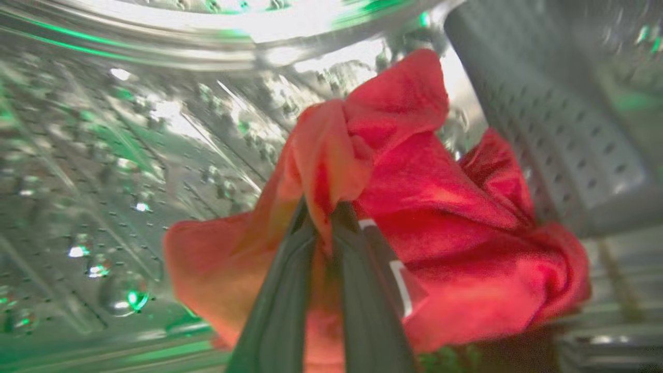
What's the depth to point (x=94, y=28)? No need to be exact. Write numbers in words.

one hundred ninety-four millimetres

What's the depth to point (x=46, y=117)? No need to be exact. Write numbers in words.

one hundred sixty-seven millimetres

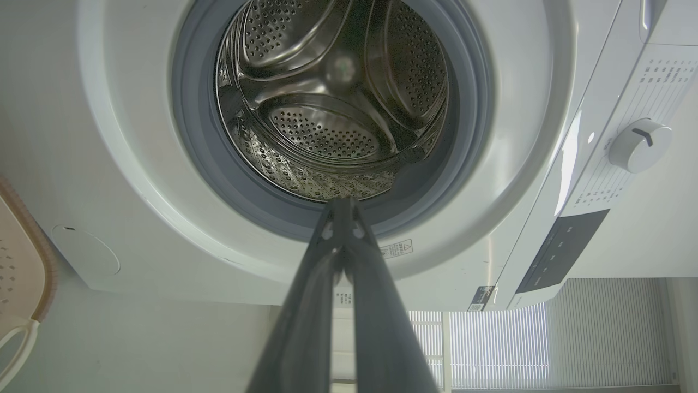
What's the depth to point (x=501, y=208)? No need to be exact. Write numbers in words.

three hundred twenty-eight millimetres

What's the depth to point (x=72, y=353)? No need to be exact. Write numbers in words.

four hundred fifty-seven millimetres

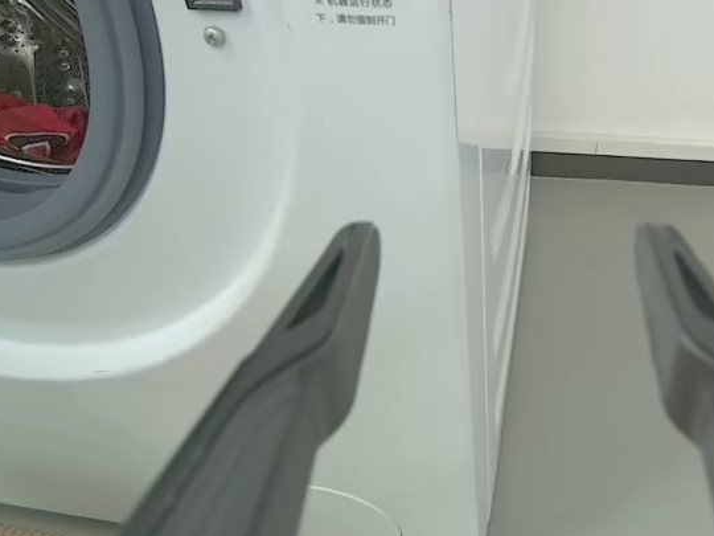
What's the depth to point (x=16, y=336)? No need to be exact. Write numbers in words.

four hundred eighty millimetres

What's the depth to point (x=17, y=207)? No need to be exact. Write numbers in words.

four hundred twenty millimetres

